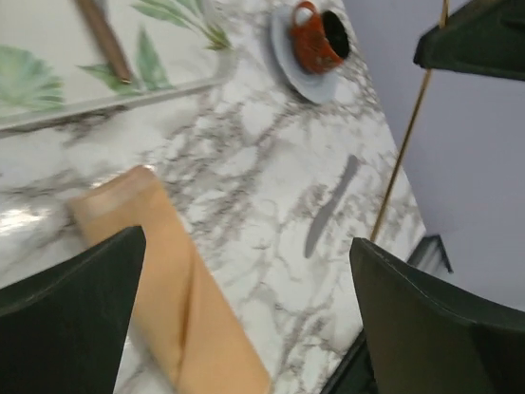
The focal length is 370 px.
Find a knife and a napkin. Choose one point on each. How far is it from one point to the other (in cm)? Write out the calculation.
Knife: at (315, 229), depth ≈ 50.5 cm
Napkin: at (197, 342), depth ≈ 31.2 cm
Offset in the image plane ≈ 15.0 cm
Depth offset = 50.5 - 31.2 = 19.3 cm
Distance = √(offset in the image plane² + depth offset²) = √(15.0² + 19.3²) = 24.4 cm
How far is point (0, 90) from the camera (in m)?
0.259
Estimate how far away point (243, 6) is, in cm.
49.0
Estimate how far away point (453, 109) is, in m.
0.700
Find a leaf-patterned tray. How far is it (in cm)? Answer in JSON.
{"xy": [30, 65], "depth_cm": 27.6}
